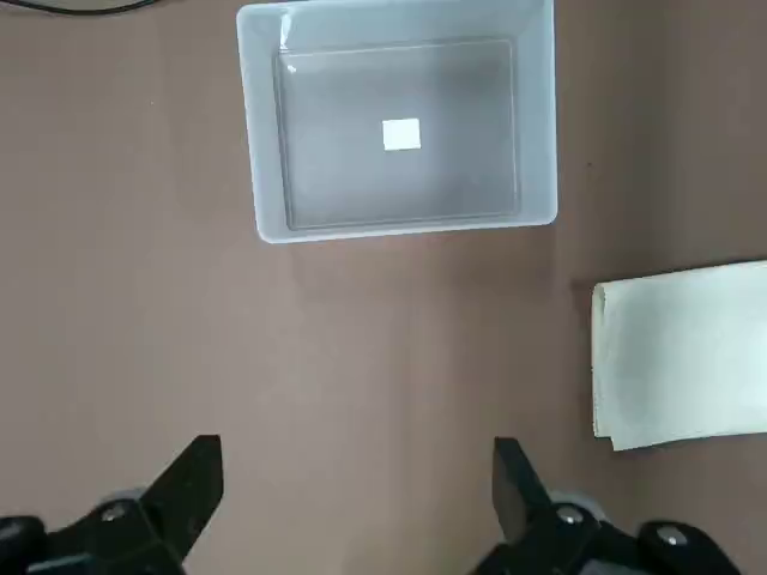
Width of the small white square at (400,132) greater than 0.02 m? yep
